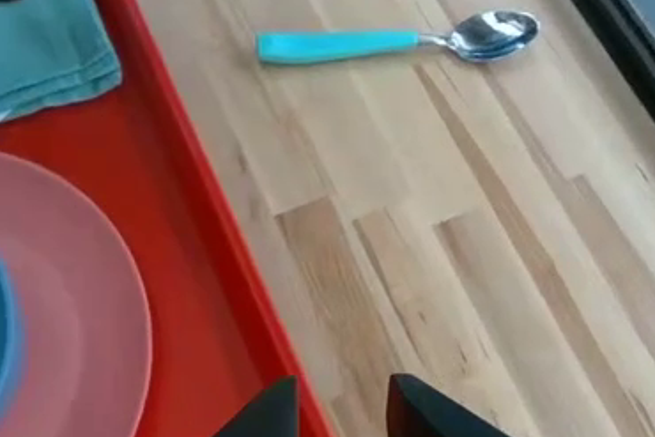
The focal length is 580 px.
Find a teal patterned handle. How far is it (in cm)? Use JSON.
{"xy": [289, 48], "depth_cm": 38.7}
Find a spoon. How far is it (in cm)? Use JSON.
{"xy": [494, 32], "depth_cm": 40.1}
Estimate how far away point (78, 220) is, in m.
0.340
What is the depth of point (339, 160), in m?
0.377
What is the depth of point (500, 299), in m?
0.356
